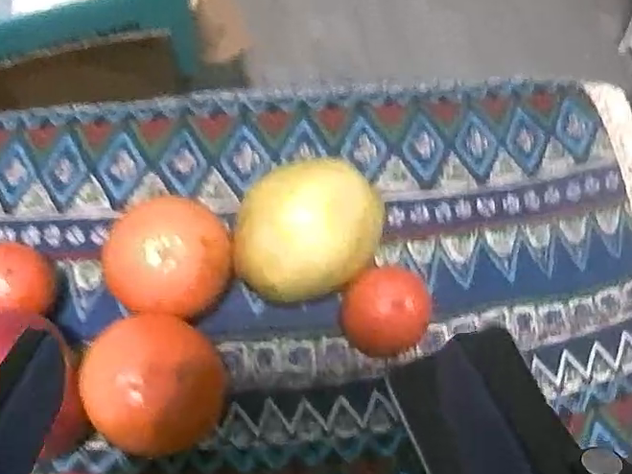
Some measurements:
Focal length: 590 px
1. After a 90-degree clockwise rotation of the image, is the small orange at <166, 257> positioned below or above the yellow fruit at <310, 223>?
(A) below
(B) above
B
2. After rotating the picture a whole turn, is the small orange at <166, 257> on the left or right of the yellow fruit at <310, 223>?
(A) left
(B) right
A
